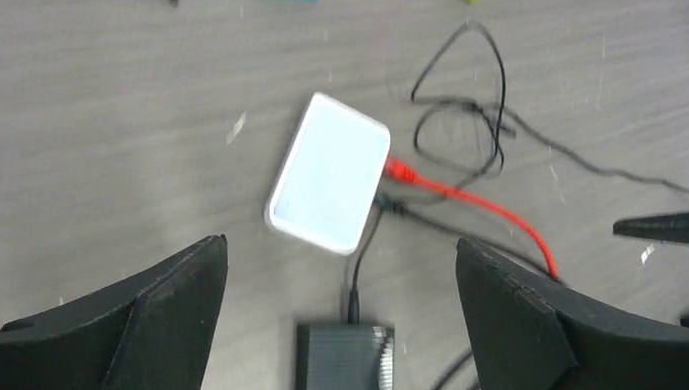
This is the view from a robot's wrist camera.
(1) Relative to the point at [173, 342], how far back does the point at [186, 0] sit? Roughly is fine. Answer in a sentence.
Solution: From the viewpoint, the point at [186, 0] is farther than the point at [173, 342] by approximately 0.22 m.
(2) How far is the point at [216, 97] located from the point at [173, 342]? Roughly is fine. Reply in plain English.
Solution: Straight-line distance, the point at [216, 97] to the point at [173, 342]: 0.25 m.
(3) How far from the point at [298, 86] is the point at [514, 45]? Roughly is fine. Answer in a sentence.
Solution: The vector from the point at [514, 45] to the point at [298, 86] has a length of 0.24 m.
